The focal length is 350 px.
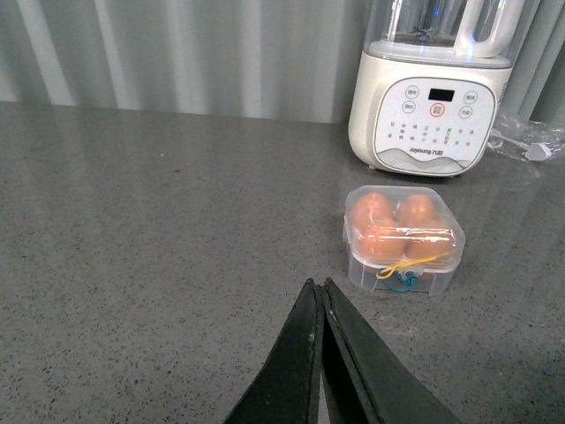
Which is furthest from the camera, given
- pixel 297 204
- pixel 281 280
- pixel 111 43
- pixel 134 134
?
pixel 111 43

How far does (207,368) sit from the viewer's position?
257 millimetres

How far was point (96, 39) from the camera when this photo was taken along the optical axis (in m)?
0.718

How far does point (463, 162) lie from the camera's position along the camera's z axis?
0.502 m

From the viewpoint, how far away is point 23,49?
2.433 ft

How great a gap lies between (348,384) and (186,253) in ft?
1.052

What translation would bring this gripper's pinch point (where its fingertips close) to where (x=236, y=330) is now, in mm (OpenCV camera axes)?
(-46, 71, 184)

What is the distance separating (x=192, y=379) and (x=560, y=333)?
12.12 inches

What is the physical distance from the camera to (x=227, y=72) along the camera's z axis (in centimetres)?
73.9

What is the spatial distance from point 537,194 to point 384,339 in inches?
16.04

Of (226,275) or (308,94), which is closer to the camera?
(226,275)

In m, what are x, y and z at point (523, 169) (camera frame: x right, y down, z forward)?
(0.418, -0.084, 0.605)

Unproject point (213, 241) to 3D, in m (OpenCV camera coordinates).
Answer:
(-0.075, 0.026, 0.386)

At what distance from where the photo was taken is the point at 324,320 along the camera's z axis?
0.080 meters

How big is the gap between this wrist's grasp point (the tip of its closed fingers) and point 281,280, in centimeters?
24.0

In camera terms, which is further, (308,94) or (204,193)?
(308,94)

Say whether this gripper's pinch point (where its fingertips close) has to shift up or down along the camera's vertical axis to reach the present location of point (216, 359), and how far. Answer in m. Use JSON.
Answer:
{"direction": "down", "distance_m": 0.085}

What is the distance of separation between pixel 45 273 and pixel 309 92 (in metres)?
0.595

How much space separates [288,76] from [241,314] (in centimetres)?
57.7

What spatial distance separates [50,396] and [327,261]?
0.828 ft

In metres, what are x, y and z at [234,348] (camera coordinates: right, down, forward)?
(-0.037, 0.101, 0.272)

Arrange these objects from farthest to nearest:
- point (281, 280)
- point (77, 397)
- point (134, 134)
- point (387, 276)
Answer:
point (134, 134) → point (281, 280) → point (387, 276) → point (77, 397)

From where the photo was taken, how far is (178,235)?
15.46 inches

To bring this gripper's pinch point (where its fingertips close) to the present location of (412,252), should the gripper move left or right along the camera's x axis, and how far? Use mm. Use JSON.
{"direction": "right", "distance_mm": 105}

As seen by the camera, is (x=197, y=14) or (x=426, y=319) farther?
(x=197, y=14)

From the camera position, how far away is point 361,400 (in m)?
0.060

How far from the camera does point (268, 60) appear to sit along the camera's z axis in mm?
721
